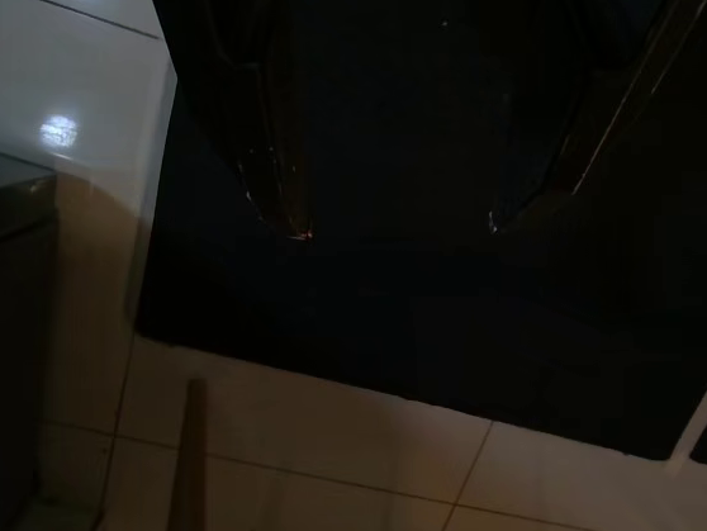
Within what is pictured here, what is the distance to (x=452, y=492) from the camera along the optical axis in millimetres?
727

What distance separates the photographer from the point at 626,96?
67 mm

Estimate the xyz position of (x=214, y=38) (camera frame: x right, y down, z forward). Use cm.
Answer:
(-1.8, -2.9, 6.5)

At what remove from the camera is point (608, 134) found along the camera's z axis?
72 millimetres

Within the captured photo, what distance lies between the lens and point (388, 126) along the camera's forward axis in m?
0.518

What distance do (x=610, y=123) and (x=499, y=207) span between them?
3.5 centimetres

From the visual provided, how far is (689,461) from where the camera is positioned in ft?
2.397

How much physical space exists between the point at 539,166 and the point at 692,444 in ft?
2.739

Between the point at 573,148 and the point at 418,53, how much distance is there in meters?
0.469

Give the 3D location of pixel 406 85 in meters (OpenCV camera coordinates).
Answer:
(0.053, -0.179, 0.508)

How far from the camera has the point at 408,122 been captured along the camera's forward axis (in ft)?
1.699

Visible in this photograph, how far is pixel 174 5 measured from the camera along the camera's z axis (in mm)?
63

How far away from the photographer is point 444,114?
0.517 meters

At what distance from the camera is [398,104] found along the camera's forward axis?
0.513 meters

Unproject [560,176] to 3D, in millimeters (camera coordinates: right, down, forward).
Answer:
(32, -14, 77)
